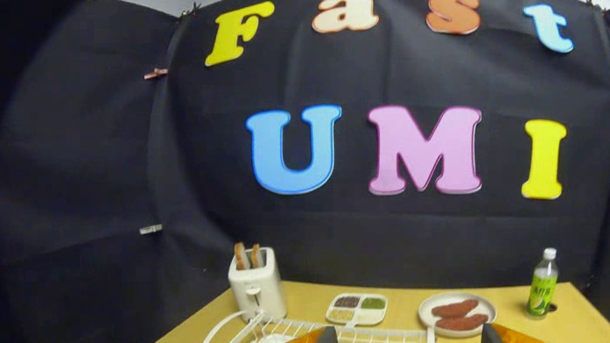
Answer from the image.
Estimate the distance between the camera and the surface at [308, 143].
91.4 cm.
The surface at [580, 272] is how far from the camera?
61.7 cm.
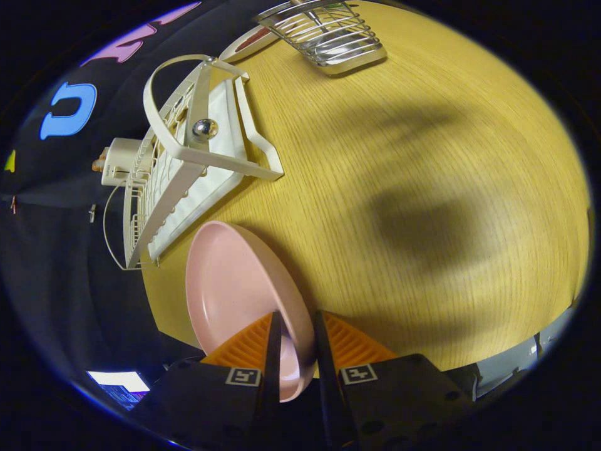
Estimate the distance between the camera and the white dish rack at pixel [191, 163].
10.8 cm.
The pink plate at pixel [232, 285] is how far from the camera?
18.5 cm.
